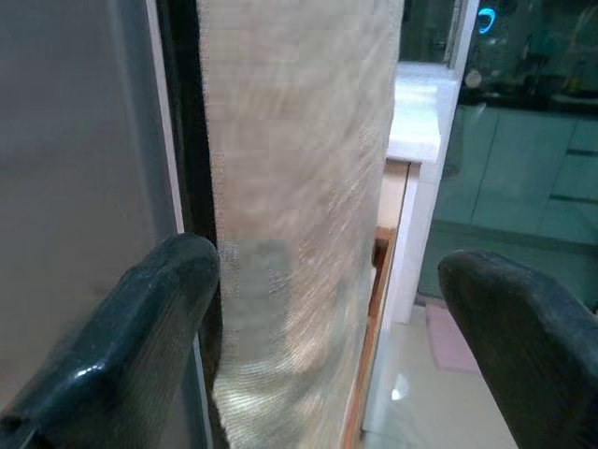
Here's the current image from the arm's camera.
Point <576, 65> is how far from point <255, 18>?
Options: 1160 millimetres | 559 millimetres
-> 1160 millimetres
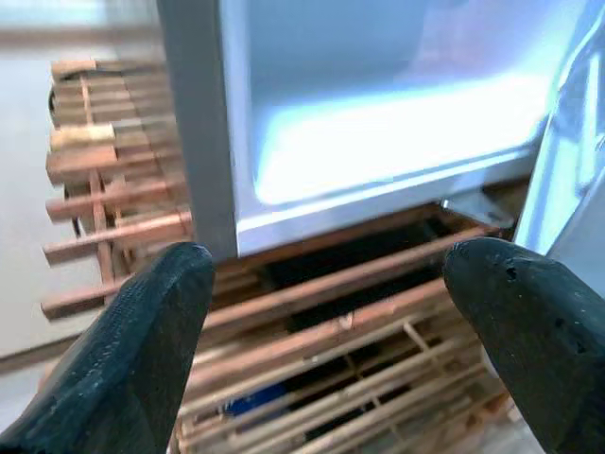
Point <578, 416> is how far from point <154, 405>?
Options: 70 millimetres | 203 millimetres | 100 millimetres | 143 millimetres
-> 70 millimetres
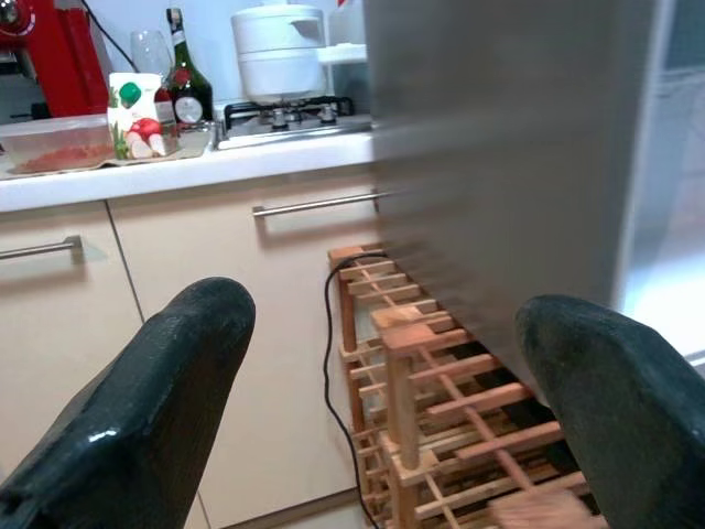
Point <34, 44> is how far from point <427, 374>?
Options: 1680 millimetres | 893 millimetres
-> 893 millimetres
